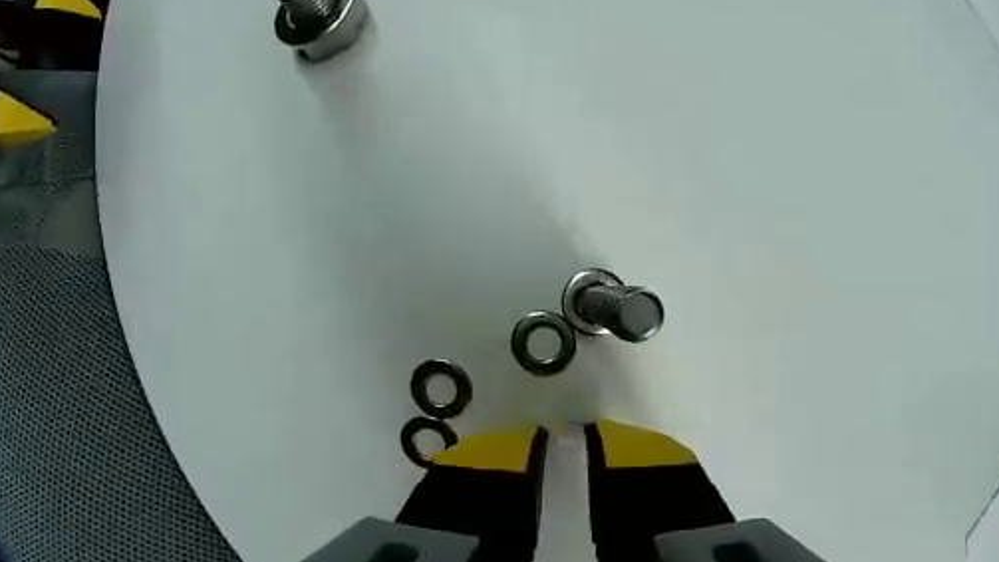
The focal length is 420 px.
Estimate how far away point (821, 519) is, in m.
0.116
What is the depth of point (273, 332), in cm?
12.3
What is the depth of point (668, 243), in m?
0.128
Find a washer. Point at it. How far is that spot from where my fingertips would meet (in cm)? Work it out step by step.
Where the fingertips would meet: at (578, 412), depth: about 12.8 cm
Washer: at (541, 318), depth: about 12.5 cm
Ahead = object depth - fingertip depth = 12.5 - 12.8 = -0.3 cm
Right of the fingertips: about -1.2 cm
Down from the fingertips: about -3.2 cm
Total distance = sqrt(ahead^2 + right^2 + down^2) = sqrt((-0.3)^2 + (-1.2)^2 + (-3.2)^2) = 3.4 cm
